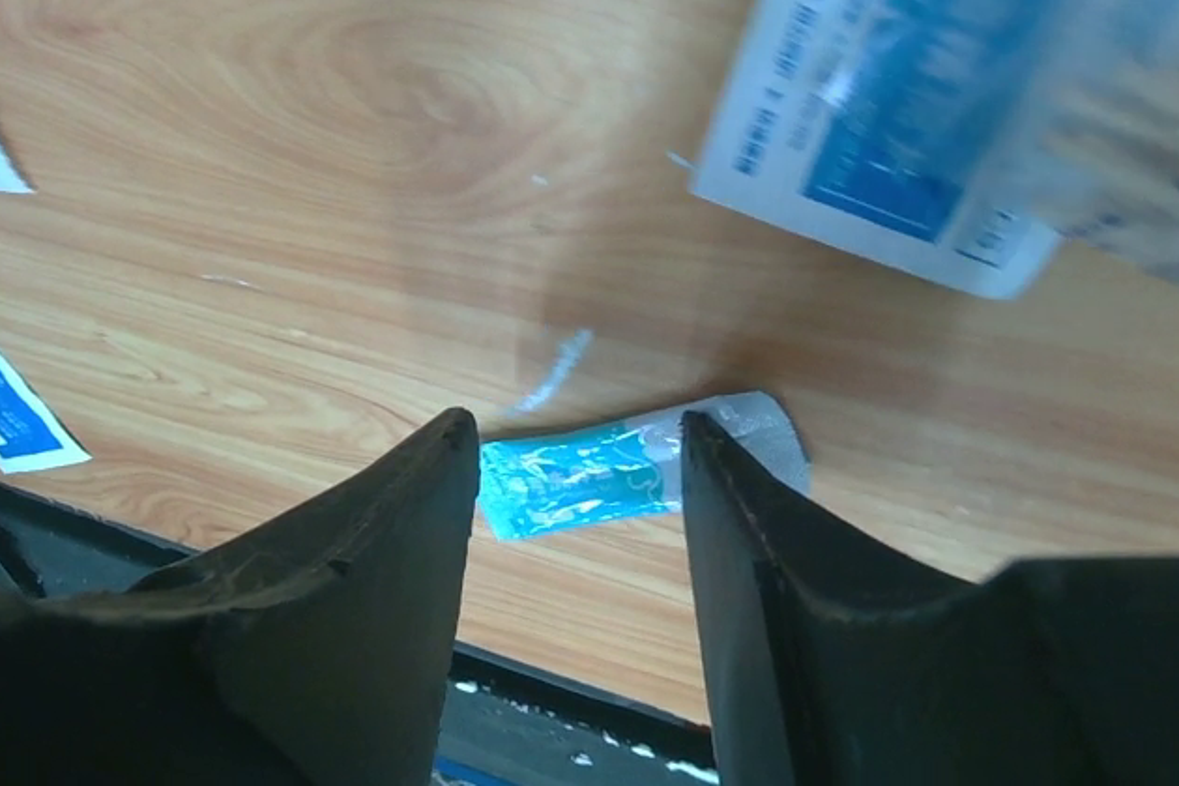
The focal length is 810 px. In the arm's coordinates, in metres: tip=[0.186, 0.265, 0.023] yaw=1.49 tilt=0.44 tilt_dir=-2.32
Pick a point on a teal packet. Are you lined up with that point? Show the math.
Teal packet: at (588, 476)
Going straight down, the gripper lands at: (598, 397)
Error right in the image: about 0.000 m
Error up in the image: about -0.016 m
Image right, in the arm's axes = (cos(yaw), sin(yaw)) = (cos(1.49), sin(1.49)) = (0.081, 0.997)
Image up, in the arm's axes = (-sin(yaw), cos(yaw)) = (-0.997, 0.081)
Move = error right * image right + error up * image up = 0.000 * (0.081, 0.997) + (-0.016) * (-0.997, 0.081) = (0.016, -0.001) m
Target = tip + move = (0.186, 0.265) + (0.016, -0.001) = (0.202, 0.264) m
Distance to move = sqrt(0.016^2 + (-0.001)^2) = 0.016 m
Lined up (within 0.02 m)? 0.016 < 0.02, so yes
